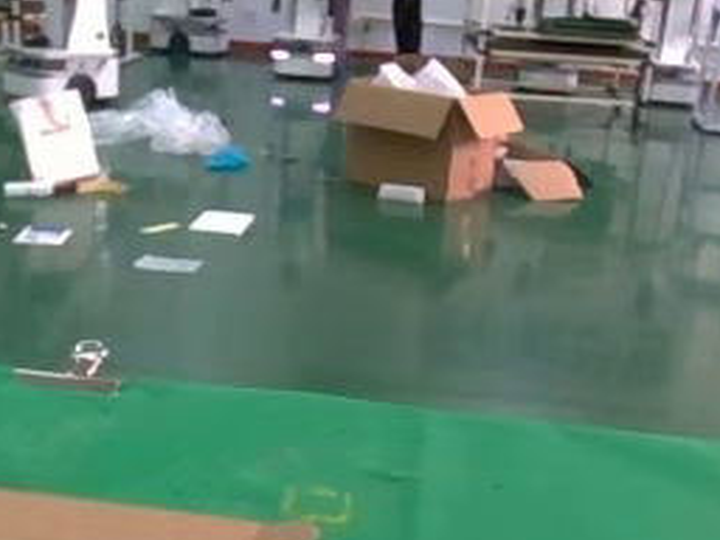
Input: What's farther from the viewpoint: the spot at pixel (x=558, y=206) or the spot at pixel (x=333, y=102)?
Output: the spot at pixel (x=333, y=102)
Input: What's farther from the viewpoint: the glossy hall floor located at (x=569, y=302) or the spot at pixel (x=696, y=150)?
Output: the spot at pixel (x=696, y=150)
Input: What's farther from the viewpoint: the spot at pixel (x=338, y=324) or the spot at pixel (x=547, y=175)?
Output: the spot at pixel (x=547, y=175)
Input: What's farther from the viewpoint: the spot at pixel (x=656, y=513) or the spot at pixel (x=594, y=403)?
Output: the spot at pixel (x=594, y=403)
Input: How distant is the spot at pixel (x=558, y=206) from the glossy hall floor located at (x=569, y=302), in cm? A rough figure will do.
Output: about 101 centimeters
